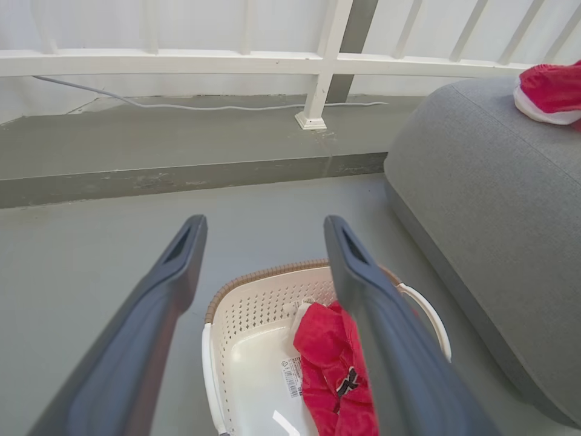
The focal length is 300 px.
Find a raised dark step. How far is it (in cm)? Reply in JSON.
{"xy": [111, 175], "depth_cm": 61.8}
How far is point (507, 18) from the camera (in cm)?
96.4
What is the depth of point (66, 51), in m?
0.564
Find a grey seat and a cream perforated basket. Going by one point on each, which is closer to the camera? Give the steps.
Grey seat: pixel (503, 200), depth ≈ 40.2 cm
Cream perforated basket: pixel (242, 314), depth ≈ 45.4 cm
Compare the depths: 40.2 < 45.4
Answer: grey seat
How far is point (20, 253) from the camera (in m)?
0.546
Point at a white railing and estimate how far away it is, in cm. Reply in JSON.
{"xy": [206, 60], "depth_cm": 62.1}
